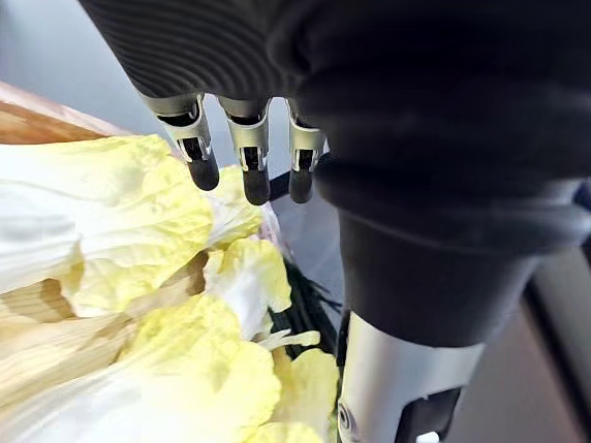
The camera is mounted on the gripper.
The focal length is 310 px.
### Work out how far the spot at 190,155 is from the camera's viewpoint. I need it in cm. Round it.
17cm

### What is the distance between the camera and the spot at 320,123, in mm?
63mm

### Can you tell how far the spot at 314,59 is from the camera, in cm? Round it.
6cm

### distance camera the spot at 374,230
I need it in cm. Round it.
6cm

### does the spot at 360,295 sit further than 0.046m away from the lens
yes

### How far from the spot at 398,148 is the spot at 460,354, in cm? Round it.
5cm

